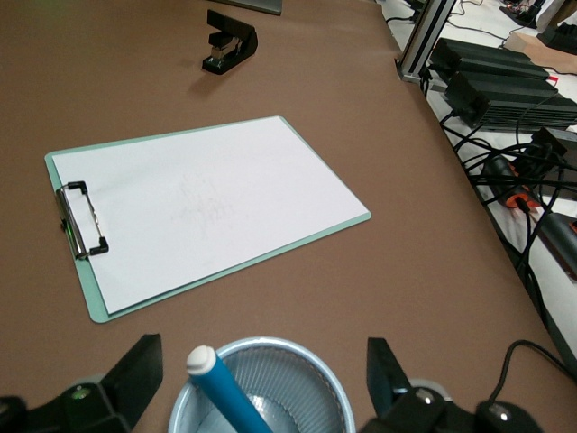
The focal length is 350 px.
Prompt: Which is nearer to us in this shot, the cup at (310, 362) or the surface at (36, 348)?
Response: the cup at (310, 362)

Prompt: Could you estimate how far the surface at (98, 71) is from the camera (cm)?
Response: 51.0cm

Prompt: How far is the cup at (310, 362) to the marker at (222, 387) (cm)?
Response: 5.0cm

